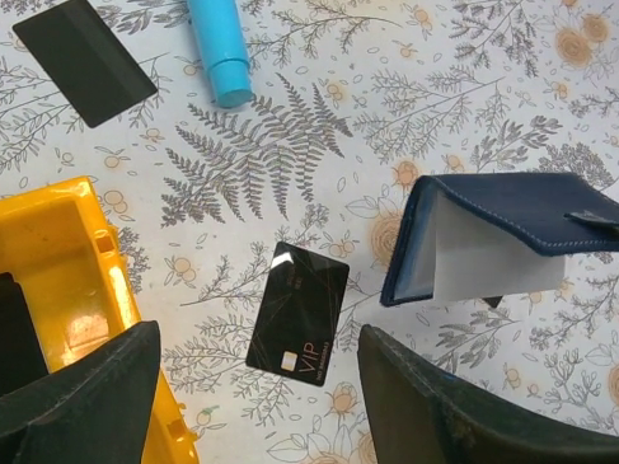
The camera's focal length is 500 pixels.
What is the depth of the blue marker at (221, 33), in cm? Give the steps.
Physical size ≈ 3.2 cm
Edge pixels: (194, 40), (241, 29)
Size in pixels = √((241 - 194)² + (40 - 29)²) = 48 px
Depth = focal length · physical size / size in pixels = 500 · 3.2 / 48 = 33.3 cm
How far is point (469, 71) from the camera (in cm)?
41.0
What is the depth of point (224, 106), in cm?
33.8
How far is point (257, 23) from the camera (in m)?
0.366
